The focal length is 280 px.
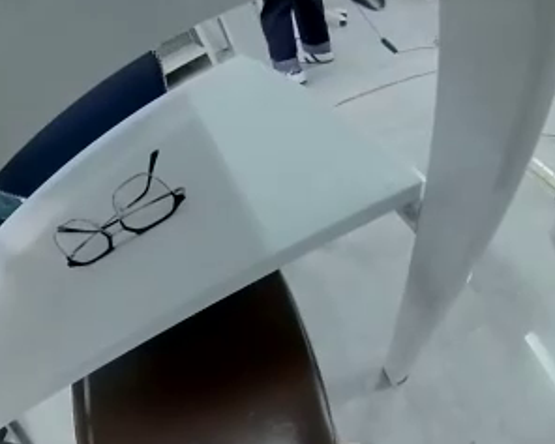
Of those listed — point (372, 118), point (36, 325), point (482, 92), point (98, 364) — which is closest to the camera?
point (482, 92)

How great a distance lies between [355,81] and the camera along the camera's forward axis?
1591 mm

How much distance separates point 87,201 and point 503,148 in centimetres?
41.1

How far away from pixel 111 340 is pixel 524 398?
2.671 ft

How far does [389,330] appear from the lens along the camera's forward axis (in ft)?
2.164

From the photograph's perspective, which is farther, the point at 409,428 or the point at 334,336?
the point at 334,336

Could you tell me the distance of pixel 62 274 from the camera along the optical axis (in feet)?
0.854

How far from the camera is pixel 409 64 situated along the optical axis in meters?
1.614

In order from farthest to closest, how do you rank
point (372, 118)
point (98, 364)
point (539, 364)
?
point (372, 118), point (539, 364), point (98, 364)

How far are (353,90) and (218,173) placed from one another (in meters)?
1.487

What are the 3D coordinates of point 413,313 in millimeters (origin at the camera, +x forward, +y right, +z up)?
(303, 162, -101)

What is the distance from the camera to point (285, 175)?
236 mm

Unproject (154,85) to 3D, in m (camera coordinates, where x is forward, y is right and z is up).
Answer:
(0.597, -0.256, 0.305)

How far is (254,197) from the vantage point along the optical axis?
0.230 meters

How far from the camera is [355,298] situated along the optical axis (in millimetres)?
747

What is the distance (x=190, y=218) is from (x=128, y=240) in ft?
0.223

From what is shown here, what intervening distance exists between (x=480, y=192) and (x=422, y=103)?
1394mm

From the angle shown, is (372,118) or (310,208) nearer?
(310,208)

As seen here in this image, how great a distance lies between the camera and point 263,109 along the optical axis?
1.060 ft

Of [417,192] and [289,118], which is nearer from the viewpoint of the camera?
[417,192]

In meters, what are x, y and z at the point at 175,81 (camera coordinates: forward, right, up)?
(2.635, -0.928, 1.353)

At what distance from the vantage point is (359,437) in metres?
0.504

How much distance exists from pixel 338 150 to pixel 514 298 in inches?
28.82
